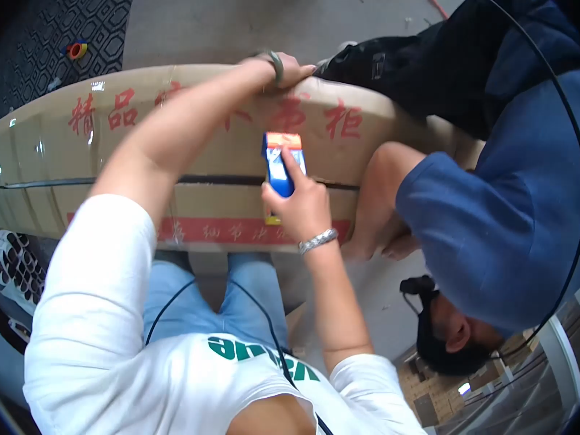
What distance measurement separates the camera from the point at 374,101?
0.370m

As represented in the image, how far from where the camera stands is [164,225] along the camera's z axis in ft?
1.418

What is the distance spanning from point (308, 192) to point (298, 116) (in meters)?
0.157

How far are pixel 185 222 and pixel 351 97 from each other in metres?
0.411

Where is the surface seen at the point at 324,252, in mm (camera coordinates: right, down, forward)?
(46, 47, 296)

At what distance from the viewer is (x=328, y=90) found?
0.349m

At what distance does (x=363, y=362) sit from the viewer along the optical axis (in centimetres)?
24.9

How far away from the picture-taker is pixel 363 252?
0.525 metres

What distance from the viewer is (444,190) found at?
22.3cm

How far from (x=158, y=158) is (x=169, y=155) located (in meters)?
0.015

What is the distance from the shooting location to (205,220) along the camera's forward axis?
0.444 metres

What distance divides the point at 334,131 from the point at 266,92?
0.144 meters

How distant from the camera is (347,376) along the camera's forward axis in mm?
236

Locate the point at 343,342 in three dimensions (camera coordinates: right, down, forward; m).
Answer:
(0.082, 0.192, 0.300)

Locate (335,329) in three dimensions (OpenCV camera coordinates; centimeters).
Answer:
(6.8, 16.8, 30.0)

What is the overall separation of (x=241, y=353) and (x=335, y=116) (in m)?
0.398

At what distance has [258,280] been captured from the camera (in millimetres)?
536

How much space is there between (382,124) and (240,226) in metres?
0.362
